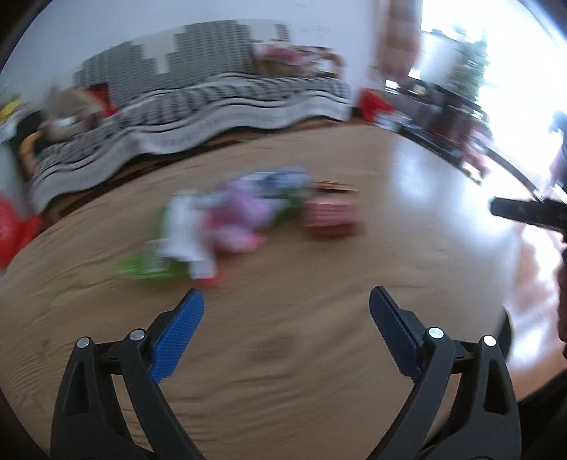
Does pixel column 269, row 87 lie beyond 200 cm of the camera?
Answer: nope
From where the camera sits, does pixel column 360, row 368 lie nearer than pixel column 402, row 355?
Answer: nope
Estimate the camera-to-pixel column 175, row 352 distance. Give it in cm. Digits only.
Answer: 7.2
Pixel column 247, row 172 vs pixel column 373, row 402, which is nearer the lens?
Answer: pixel column 373, row 402
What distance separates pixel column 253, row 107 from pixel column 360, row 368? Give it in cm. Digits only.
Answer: 91.6
